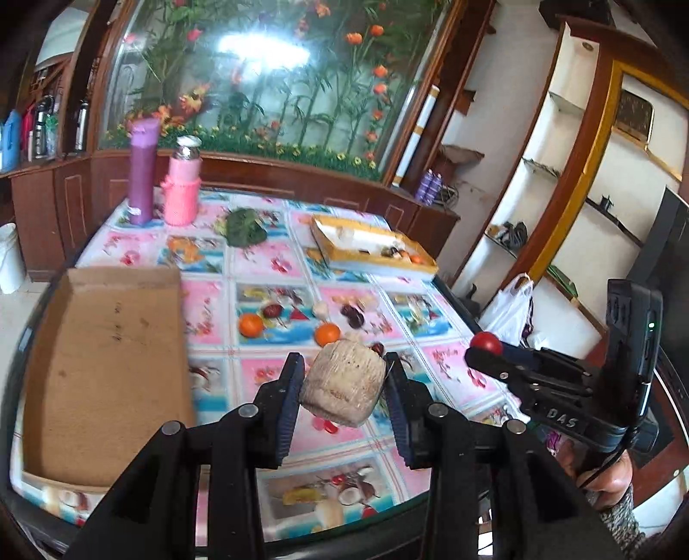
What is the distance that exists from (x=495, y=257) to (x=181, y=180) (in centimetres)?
162.8

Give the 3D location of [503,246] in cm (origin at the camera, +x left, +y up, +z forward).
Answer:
(-91.1, 24.9, 129.5)

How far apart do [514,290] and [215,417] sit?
1.323 metres

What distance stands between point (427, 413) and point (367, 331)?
13.92 inches

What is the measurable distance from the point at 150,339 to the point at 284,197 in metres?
1.290

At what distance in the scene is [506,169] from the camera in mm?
1397

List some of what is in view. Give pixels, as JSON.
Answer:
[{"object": "cardboard box", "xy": [107, 366]}]

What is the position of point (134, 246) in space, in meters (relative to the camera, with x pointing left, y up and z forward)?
(0.400, 0.084, 0.385)

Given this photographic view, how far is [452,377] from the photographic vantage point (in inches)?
15.78

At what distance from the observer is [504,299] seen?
3.621 ft

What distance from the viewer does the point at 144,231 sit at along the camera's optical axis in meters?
0.428

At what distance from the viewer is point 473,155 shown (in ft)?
5.143

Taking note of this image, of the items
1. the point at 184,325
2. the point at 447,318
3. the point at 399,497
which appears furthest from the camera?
the point at 447,318

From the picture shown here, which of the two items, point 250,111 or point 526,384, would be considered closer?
point 526,384

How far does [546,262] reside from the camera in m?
1.117

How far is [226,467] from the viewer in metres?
0.053

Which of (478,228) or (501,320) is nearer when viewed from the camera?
(501,320)

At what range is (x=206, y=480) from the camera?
0.511ft
